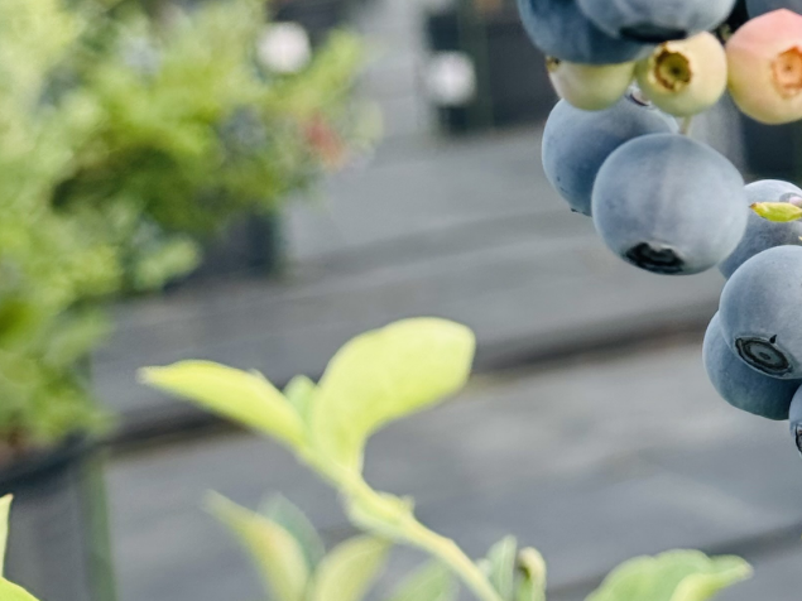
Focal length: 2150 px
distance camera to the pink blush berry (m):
0.220
